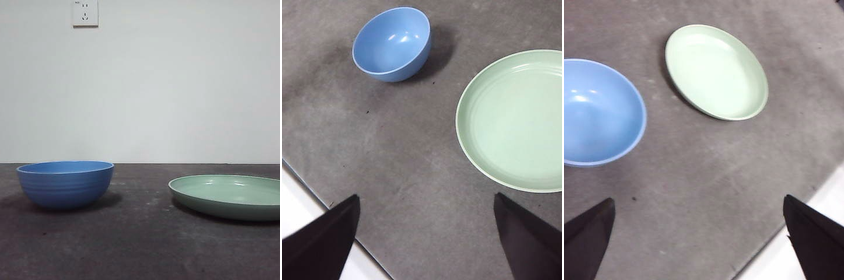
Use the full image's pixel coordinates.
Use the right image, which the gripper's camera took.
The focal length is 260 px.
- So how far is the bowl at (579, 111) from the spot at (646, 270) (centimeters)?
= 21.1
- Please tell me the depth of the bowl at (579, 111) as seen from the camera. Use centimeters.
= 33.8
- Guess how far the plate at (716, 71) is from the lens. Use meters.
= 0.492
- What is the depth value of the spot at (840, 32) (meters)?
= 0.802
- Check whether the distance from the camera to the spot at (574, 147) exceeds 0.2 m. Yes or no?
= yes
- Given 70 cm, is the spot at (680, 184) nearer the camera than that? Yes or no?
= yes
